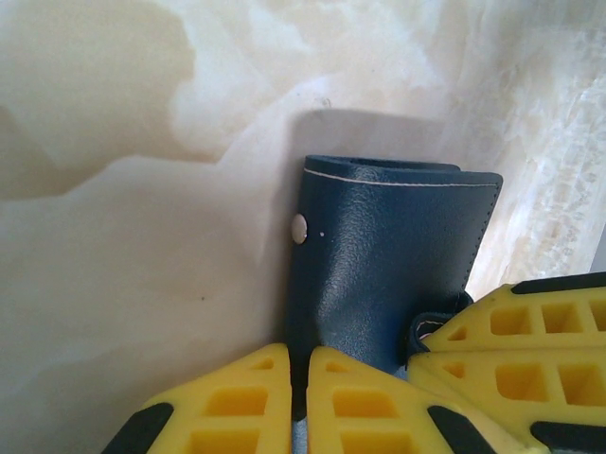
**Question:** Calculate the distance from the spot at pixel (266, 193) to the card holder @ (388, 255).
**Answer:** 3.4cm

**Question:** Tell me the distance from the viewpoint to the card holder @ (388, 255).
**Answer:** 9.1cm

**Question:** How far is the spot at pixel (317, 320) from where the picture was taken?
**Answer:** 8.7cm

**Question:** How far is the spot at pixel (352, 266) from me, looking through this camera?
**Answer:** 8.6cm

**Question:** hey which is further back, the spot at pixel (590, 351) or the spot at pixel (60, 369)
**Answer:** The spot at pixel (590, 351)

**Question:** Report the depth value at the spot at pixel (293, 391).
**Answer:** 8.7cm

